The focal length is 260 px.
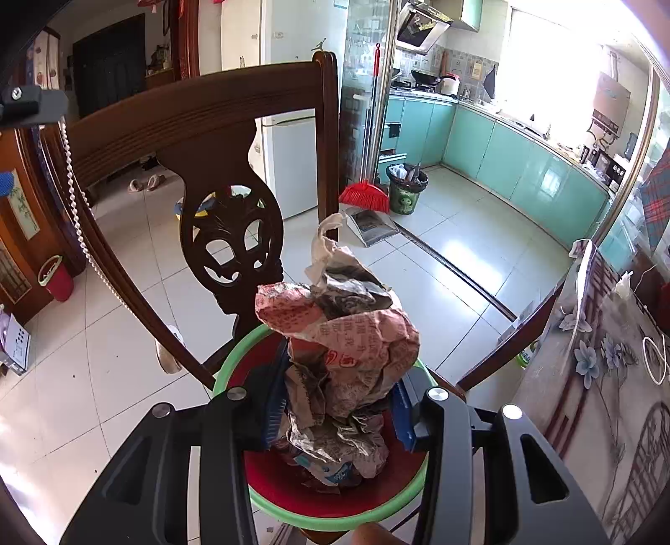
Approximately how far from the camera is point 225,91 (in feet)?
0.760

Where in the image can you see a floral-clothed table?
(586, 369)

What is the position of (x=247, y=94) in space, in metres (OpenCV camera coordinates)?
(-0.114, -0.243, 0.252)

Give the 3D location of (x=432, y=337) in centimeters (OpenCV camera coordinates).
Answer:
(42.7, 23.9, 106.4)

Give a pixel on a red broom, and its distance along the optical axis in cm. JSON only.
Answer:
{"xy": [363, 194], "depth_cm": 139.8}

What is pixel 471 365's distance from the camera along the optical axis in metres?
0.970

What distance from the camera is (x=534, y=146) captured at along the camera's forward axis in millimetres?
1507

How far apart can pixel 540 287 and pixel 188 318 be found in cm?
206.6

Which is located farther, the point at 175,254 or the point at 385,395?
the point at 175,254

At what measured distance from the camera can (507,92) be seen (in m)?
1.684

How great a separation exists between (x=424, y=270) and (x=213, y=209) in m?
1.201

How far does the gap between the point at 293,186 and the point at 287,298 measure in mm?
1449

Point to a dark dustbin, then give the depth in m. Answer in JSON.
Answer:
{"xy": [406, 191], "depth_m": 1.509}

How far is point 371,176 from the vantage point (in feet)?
4.764

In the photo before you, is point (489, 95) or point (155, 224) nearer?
point (155, 224)

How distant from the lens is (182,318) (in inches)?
40.83

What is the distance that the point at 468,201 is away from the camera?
75.62 inches

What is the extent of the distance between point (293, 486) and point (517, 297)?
59.29 inches

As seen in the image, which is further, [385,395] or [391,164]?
[391,164]

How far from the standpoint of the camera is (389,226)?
60.11 inches
